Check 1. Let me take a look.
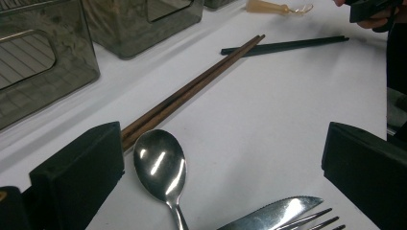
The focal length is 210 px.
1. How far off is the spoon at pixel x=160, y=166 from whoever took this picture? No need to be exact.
Roughly 14cm
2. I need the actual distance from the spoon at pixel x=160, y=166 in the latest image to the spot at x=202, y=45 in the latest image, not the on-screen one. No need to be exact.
Roughly 18cm
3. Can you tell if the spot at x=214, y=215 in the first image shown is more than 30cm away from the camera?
No
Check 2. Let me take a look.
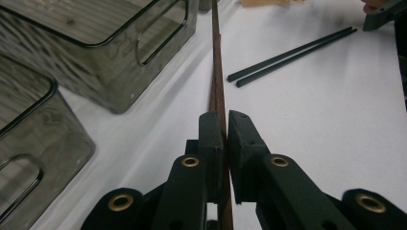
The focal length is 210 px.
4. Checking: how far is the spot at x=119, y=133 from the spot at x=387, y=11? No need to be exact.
Roughly 28cm
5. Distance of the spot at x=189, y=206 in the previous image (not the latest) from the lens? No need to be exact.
Roughly 14cm
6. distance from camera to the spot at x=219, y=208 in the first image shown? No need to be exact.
Roughly 14cm
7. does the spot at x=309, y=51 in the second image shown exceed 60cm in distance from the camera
No
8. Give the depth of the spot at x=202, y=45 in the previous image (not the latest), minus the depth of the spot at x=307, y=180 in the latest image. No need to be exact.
21cm
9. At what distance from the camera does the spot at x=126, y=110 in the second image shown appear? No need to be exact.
Roughly 19cm
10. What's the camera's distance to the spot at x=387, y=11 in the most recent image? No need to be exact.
Roughly 20cm
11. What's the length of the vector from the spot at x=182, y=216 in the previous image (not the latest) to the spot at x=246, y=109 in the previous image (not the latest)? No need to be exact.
Roughly 12cm
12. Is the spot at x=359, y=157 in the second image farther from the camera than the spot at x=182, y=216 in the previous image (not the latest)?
Yes
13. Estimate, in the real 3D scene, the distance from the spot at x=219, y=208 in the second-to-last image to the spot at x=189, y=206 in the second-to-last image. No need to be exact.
Roughly 2cm
